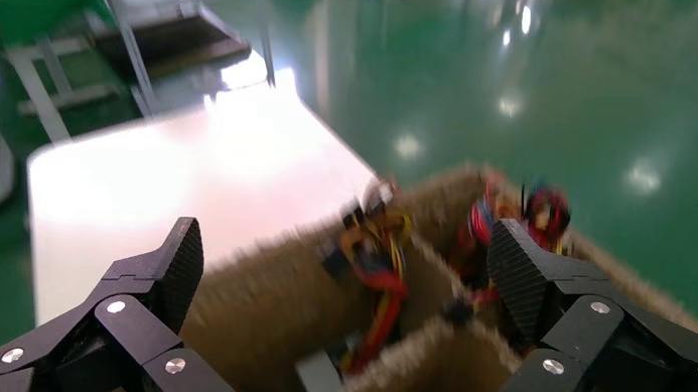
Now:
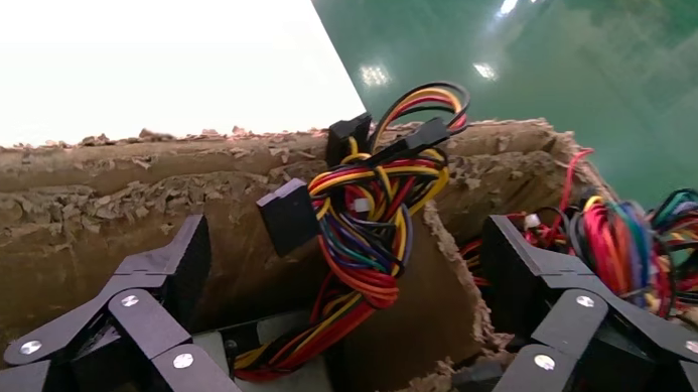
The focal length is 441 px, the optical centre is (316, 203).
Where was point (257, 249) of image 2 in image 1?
[330, 290]
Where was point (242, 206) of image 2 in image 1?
[313, 266]
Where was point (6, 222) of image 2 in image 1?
[212, 302]
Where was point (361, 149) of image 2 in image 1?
[359, 219]
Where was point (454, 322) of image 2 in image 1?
[446, 293]
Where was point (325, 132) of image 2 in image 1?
[339, 215]
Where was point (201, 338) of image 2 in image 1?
[317, 357]
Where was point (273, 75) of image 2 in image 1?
[317, 183]
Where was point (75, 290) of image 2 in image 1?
[243, 339]
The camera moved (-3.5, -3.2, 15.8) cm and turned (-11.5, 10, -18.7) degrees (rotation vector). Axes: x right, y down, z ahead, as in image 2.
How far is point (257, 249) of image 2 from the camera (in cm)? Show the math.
Match in image 1: (330, 290)
Lens distortion: small
With the camera's turn undone = (330, 290) rotated by (11.5, -10, 18.7) degrees = (240, 190)
Shift in y = 190 - 249 = -59 px
Pixels from centre = 190 - 203 = -13 px
Depth = (focal length × move down - pixels from centre × move ahead) / shift = (441 × (-3.2) - (-13) × 15.8) / (-59) = (-1411.2 - (-205.4)) / (-59) = -1205.8 / (-59) = 20.4 cm
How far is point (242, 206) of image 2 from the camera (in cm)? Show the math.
Match in image 1: (313, 266)
Lens distortion: small
With the camera's turn undone = (313, 266) rotated by (11.5, -10, 18.7) degrees = (231, 162)
Shift in y = 162 - 206 = -44 px
Pixels from centre = 162 - 203 = -41 px
Depth = (focal length × move down - pixels from centre × move ahead) / shift = (441 × (-3.2) - (-41) × 15.8) / (-44) = (-1411.2 - (-647.8)) / (-44) = -763.4 / (-44) = 17.3 cm
